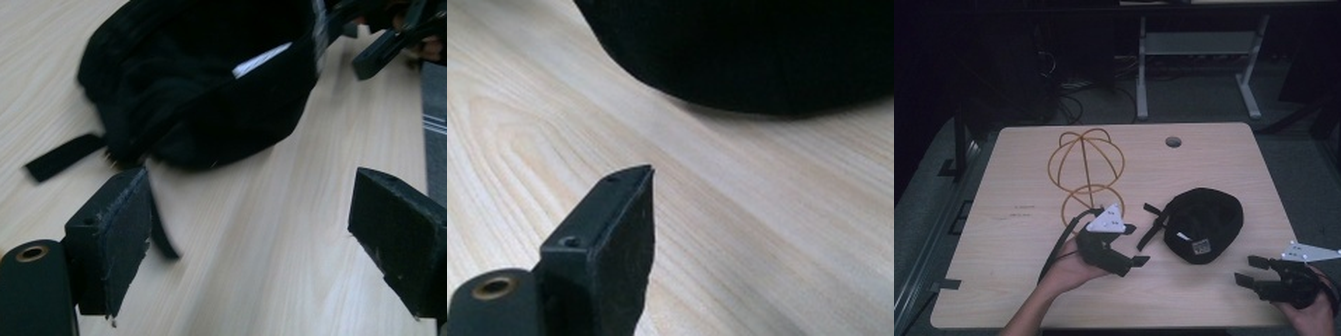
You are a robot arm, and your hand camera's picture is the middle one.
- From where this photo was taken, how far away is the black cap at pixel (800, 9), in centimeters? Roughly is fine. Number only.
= 12
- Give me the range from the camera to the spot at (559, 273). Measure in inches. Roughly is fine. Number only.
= 3
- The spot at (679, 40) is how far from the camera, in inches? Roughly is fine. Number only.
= 5
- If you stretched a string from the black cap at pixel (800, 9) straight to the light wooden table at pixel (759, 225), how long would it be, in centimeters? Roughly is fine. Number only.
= 7
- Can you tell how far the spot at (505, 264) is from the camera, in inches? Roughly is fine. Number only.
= 7
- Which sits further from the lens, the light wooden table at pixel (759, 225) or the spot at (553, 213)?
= spot at (553, 213)
